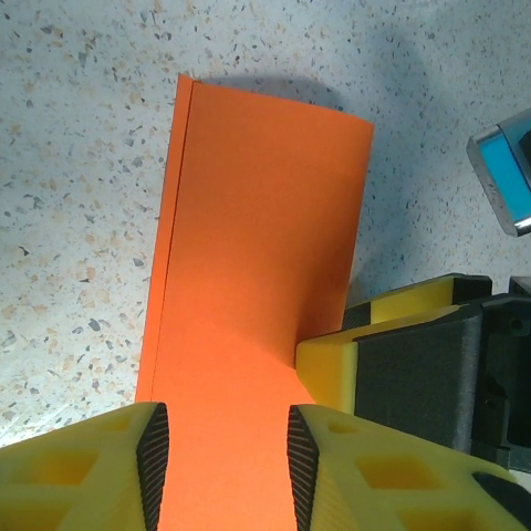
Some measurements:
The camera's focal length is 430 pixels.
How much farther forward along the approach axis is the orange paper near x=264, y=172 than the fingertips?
0.096m forward.
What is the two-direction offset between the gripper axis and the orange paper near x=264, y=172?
The gripper should go 0.013m right and 0.029m up.
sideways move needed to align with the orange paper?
Maybe 0.013m right.
